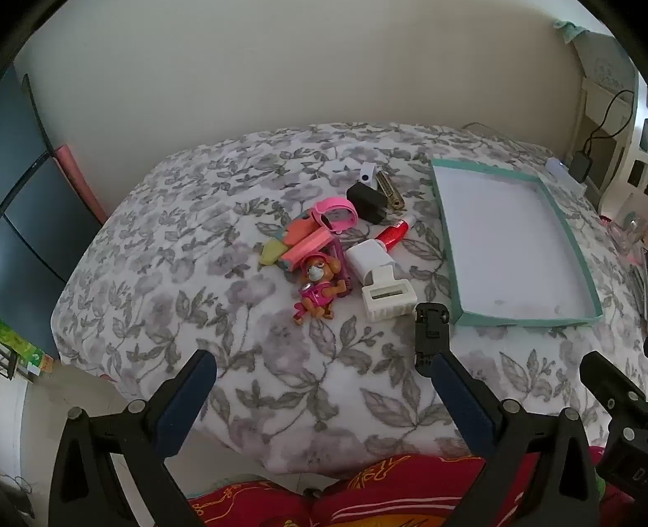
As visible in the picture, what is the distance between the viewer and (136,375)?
0.818 ft

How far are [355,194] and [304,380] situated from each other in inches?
9.53

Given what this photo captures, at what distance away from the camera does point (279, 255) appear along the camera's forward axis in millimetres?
326

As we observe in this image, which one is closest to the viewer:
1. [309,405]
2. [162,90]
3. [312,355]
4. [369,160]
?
[309,405]

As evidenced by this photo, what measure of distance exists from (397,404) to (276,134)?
2.202 ft

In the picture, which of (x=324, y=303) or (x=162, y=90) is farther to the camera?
(x=162, y=90)

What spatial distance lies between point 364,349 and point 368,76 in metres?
0.634

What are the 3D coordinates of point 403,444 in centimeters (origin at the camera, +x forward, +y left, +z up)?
(16.5, -6.7, -14.9)

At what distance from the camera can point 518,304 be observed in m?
0.234

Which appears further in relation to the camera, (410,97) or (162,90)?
(162,90)

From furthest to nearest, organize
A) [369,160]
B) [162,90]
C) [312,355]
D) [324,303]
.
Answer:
1. [162,90]
2. [369,160]
3. [324,303]
4. [312,355]

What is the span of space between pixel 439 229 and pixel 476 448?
12.24 inches

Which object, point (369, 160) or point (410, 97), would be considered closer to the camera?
point (369, 160)

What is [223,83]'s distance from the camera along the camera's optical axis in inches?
22.48

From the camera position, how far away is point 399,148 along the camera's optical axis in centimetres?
47.4

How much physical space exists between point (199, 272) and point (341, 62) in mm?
595

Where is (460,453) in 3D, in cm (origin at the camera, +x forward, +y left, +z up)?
(15.6, -12.4, -16.7)

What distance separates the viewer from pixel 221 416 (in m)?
0.212

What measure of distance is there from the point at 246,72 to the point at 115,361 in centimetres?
74.7

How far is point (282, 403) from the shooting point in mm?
217

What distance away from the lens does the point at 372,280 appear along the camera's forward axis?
0.272 metres

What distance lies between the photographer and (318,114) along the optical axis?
624 mm

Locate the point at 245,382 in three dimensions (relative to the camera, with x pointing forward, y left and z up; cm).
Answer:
(23.5, 8.2, -12.2)
